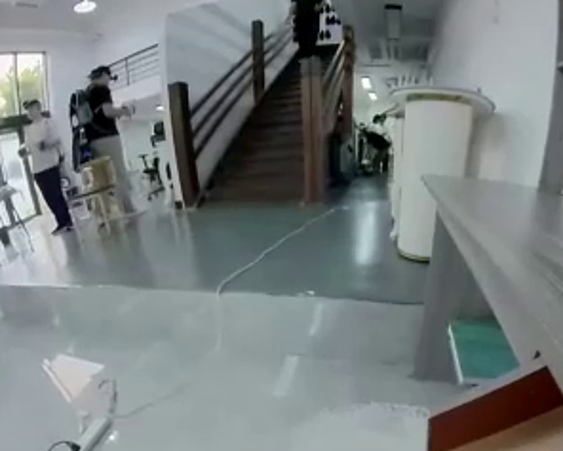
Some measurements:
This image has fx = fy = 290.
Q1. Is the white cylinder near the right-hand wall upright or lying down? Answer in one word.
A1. Upright

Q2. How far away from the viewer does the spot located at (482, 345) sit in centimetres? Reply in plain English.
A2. I'd say 58.7cm.

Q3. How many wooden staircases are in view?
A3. Just one

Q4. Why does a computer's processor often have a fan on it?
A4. The fan carries away heat so the processor doesn't get too hot and slow down or shut off.

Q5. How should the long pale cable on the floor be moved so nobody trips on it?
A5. Coil it up gently

